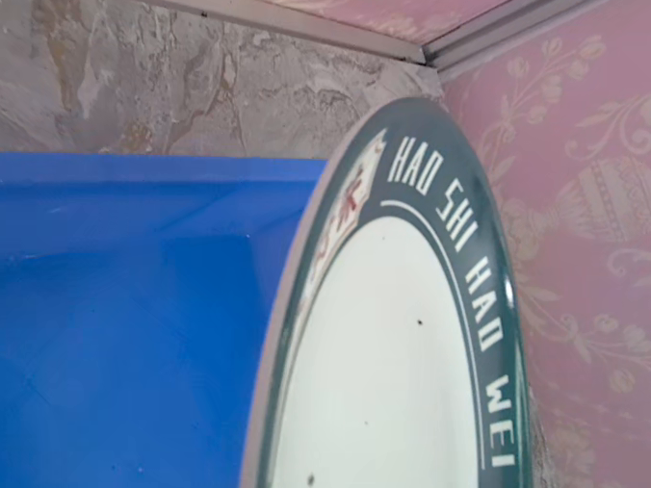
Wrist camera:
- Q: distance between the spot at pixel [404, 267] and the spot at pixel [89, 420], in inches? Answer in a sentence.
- The Euclidean distance from the spot at pixel [404, 267] to the spot at pixel [89, 420] measures 7.9 inches.
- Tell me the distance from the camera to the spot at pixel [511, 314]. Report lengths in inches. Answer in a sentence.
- From the viewpoint of this photo, the spot at pixel [511, 314] is 8.8 inches away.
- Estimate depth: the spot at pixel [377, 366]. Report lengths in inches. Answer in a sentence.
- The image puts the spot at pixel [377, 366] at a depth of 6.5 inches.
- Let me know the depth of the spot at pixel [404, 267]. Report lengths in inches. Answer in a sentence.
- The z-distance from the camera to the spot at pixel [404, 267] is 6.8 inches.
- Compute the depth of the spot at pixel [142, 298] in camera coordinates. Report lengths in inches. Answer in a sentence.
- The spot at pixel [142, 298] sits 13.6 inches from the camera.
